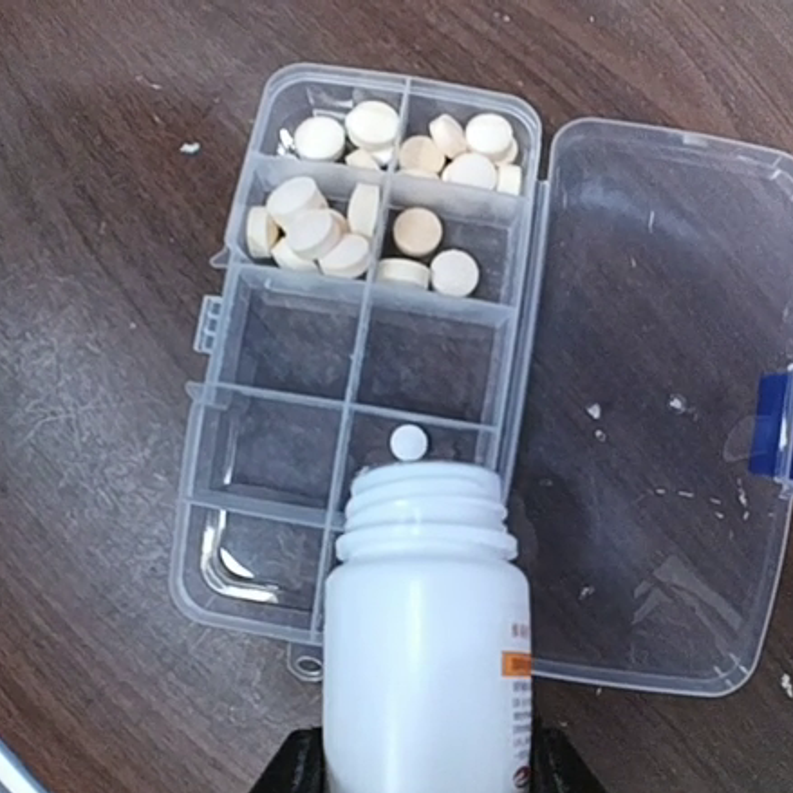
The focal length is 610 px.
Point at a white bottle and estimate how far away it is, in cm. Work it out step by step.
Location: (427, 604)
Opposite edges: (324, 651), (530, 651)
Apparent span = 530 - 324 = 206 px
Physical span ≈ 3.0 cm
Depth = focal length · physical span / apparent span = 610 · 3.0 / 206 = 8.9 cm
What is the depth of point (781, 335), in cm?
14.7
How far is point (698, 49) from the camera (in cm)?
14.8
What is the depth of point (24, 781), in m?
0.13
